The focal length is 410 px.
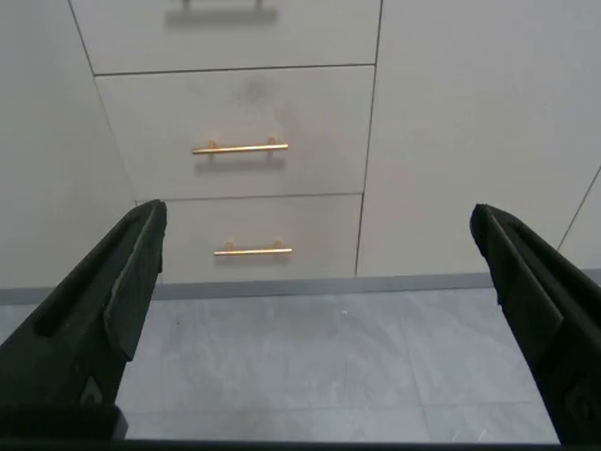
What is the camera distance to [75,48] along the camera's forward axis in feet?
1.790

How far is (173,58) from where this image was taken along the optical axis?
568mm

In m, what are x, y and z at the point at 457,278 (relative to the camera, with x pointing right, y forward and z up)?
(0.357, 0.939, -0.122)

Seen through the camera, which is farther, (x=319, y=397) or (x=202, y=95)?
(x=319, y=397)

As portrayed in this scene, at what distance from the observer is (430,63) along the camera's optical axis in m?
0.606

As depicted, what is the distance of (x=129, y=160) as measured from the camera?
2.216 ft

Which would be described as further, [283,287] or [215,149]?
[283,287]

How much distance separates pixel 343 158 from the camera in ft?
2.310

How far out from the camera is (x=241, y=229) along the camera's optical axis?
0.800 metres

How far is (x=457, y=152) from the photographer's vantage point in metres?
0.716

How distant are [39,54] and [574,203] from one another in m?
0.972

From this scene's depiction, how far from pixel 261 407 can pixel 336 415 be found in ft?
0.473

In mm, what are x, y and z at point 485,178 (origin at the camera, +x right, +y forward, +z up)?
(341, 762, 87)

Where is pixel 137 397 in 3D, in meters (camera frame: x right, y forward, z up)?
(-0.311, 0.763, -0.327)

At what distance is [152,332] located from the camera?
2.833 feet

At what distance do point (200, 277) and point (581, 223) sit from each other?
821 mm

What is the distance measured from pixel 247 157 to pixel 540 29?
47.3 cm

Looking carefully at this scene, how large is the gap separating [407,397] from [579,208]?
20.33 inches

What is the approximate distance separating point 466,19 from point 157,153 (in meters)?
0.507

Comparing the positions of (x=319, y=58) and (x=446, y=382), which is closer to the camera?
(x=319, y=58)

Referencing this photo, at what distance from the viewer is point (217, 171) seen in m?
0.703
